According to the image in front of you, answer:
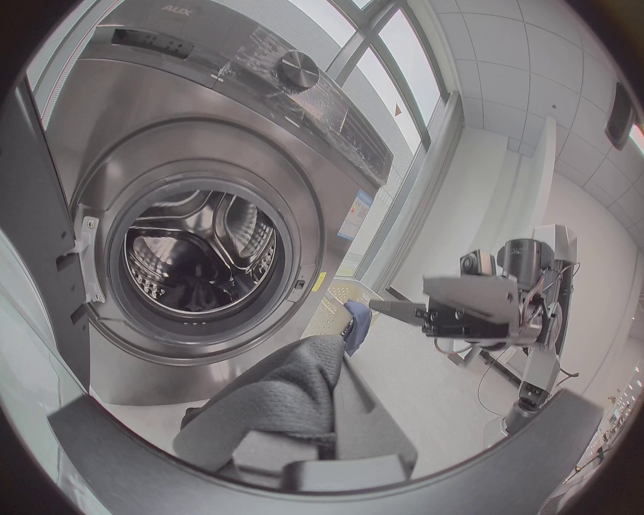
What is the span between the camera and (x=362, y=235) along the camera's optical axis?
1.878 meters

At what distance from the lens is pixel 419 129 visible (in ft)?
4.932

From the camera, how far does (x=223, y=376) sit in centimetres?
36.7

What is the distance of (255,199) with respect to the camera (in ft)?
0.770

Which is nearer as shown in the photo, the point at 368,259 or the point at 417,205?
the point at 417,205

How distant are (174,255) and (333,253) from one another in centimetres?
48.0

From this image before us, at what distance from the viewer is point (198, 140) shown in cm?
15.4

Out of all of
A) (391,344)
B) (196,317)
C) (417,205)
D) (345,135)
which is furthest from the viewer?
(417,205)

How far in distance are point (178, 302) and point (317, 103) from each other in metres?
0.503

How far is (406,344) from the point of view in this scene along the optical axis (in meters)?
1.268

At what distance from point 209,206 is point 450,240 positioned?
2507 mm

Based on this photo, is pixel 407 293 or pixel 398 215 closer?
pixel 398 215

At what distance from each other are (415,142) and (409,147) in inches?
5.80

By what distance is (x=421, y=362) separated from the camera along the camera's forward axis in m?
1.085

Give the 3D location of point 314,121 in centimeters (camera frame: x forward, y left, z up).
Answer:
(21.1, 1.1, 19.6)

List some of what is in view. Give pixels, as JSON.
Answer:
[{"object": "cloth", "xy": [282, 396]}]

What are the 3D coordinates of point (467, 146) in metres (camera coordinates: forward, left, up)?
(1.771, -2.095, 1.607)

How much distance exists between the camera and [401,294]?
2.273 metres
